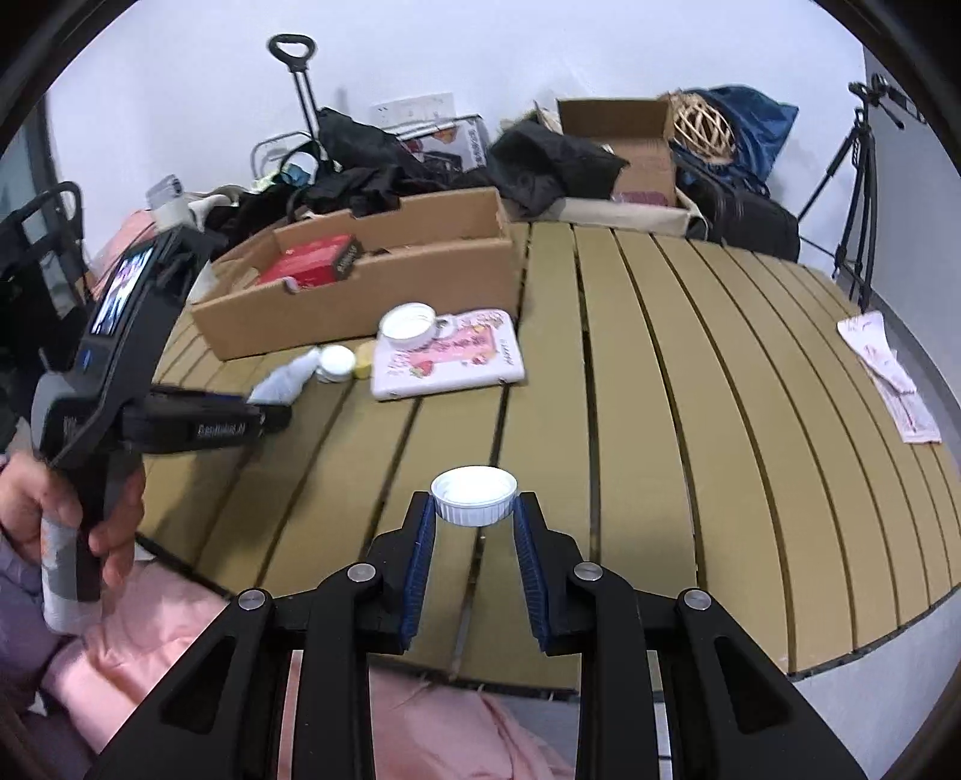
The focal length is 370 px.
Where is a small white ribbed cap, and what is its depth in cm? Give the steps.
Location: (475, 495)
Edges: (433, 496), (517, 496)
Apparent span = 517 - 433 = 84 px
Physical span ≈ 2.7 cm
Depth = focal length * physical span / apparent span = 370 * 2.7 / 84 = 11.9 cm
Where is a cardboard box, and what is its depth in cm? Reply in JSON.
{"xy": [631, 144], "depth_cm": 50.5}
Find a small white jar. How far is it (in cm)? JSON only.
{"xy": [337, 362], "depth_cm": 27.4}
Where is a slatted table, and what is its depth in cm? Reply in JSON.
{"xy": [691, 420], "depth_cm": 21.6}
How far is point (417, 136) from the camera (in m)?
0.764
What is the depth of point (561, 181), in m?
0.465
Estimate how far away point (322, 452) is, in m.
0.229
